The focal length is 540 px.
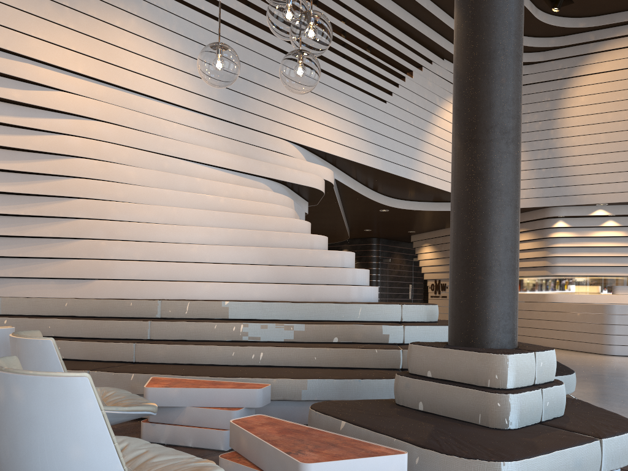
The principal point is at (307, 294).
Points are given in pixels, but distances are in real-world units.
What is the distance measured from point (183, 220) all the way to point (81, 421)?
13.1 ft

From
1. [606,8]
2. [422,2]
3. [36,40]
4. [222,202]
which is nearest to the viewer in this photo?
[36,40]

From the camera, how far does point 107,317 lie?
16.1ft

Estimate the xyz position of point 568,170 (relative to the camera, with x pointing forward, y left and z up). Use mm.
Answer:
(9904, -4782, 2257)

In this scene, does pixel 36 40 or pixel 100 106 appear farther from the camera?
pixel 100 106

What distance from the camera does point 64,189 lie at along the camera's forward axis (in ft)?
15.6

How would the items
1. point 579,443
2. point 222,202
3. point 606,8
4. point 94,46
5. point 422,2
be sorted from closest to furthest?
point 579,443 < point 94,46 < point 222,202 < point 422,2 < point 606,8

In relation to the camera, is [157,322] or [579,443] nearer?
[579,443]

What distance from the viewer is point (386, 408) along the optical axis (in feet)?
9.86

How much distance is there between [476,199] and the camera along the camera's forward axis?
291 centimetres

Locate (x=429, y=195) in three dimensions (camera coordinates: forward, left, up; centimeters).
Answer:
(1024, -231, 186)

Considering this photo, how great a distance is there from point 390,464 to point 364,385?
6.25 feet

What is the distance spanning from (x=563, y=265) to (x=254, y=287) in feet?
25.5

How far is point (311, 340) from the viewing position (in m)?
4.72

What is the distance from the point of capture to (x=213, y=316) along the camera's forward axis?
4.85m

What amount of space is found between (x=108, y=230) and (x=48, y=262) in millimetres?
599

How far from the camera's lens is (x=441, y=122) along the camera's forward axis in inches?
375

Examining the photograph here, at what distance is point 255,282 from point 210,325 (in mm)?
759

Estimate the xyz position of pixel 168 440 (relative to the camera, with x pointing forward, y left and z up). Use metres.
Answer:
(3.46, 0.89, -0.94)

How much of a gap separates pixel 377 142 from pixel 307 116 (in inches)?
61.4

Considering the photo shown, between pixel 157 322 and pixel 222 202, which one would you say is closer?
pixel 157 322

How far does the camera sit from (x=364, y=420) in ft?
8.93

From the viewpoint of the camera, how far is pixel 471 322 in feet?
9.58
